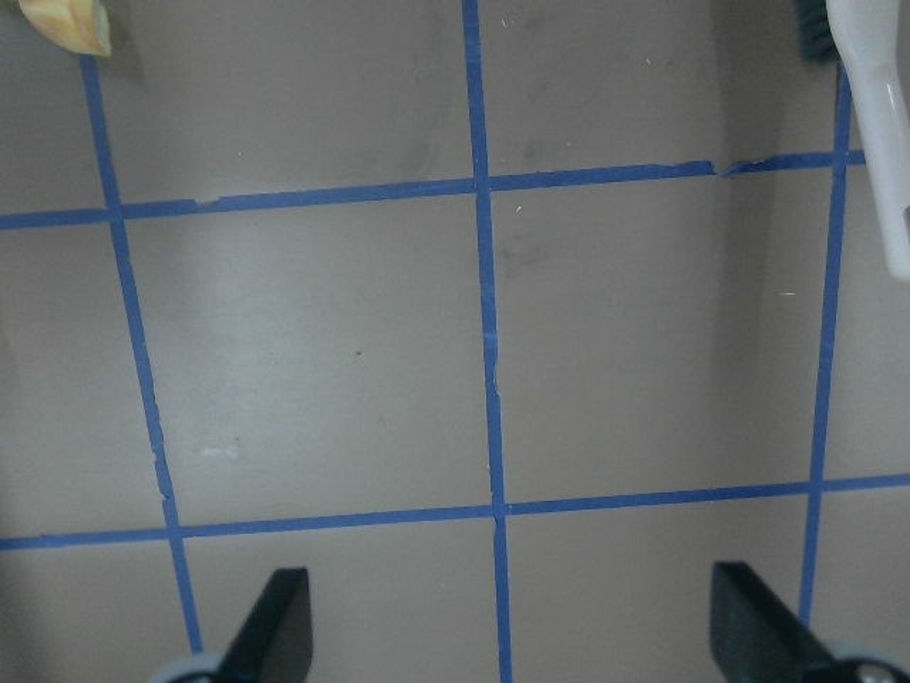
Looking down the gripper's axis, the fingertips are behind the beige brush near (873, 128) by 220 mm.
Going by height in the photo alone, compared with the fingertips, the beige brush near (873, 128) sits higher.
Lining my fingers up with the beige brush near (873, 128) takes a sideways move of 220 mm to the right.
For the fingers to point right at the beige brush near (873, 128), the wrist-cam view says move up.
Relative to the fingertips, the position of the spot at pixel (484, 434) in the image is higher.
